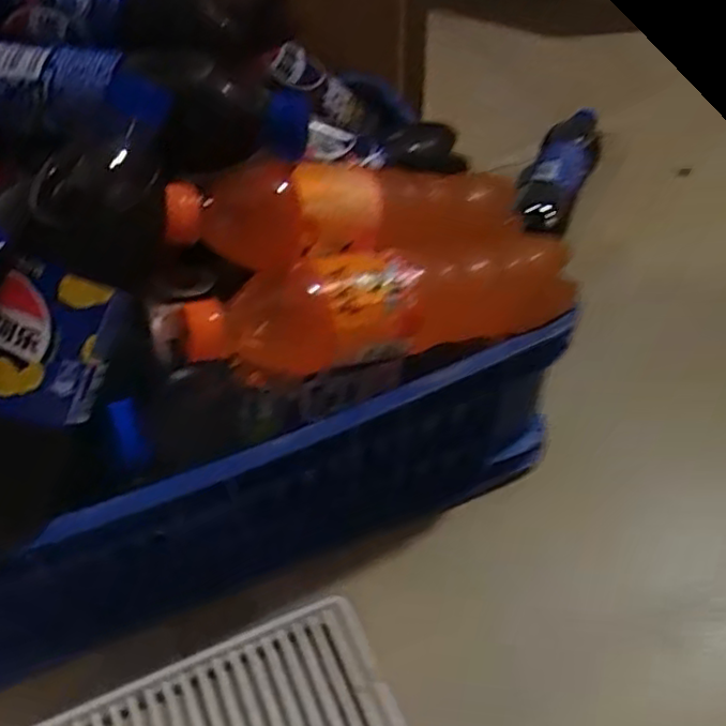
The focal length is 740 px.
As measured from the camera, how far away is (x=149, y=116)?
0.347 meters

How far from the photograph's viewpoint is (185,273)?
0.419 metres

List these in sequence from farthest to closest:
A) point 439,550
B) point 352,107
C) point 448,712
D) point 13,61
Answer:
point 352,107
point 439,550
point 448,712
point 13,61

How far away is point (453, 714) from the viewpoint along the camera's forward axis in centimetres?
48.6

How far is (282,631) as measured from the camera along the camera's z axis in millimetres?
483

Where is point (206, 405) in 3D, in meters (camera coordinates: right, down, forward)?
(-0.086, 0.023, 0.404)

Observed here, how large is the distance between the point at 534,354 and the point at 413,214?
0.380 ft

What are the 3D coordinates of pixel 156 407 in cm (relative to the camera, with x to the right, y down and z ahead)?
(-11.3, 2.4, 40.2)

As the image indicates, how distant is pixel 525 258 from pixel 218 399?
202mm

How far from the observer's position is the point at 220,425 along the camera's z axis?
0.401m

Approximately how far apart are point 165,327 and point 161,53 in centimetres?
14.5

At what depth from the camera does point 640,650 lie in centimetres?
50.4

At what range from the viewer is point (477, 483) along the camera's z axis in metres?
0.561

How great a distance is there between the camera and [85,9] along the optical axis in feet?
1.295

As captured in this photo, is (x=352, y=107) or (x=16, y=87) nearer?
(x=16, y=87)

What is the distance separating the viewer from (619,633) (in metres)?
0.513

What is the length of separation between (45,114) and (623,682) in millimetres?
493

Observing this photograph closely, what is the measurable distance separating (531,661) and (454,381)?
217 millimetres

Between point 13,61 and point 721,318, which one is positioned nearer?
point 13,61

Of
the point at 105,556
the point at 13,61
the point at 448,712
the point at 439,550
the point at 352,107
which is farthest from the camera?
the point at 352,107

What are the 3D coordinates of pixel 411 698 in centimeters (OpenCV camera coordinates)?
(3.2, 22.2, 48.7)

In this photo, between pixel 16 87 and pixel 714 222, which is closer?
pixel 16 87

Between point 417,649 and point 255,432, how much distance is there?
8.25 inches
